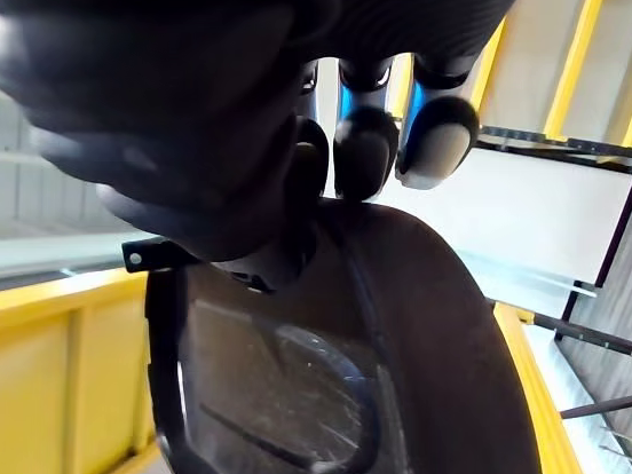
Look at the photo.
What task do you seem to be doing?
I seem to be gripping or handling a dark, curved object.
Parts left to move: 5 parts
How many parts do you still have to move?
5 parts
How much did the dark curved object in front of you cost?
I can't tell its price from the photo.
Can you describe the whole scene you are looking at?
Black gripper parts with rounded, ribbed shapes reach in from the top of the view, against a dark brown, curved object with a recessed face. Yellow frames and panels stand on both sides, with a white panel and pale grey walls behind them. The area is brightly lit and looks like an industrial workspace.
Find the distance between the surface at (378, 257) and the camera. (in centimeters) Reply in plain English.
Roughly 10.8 centimeters from the viewpoint.
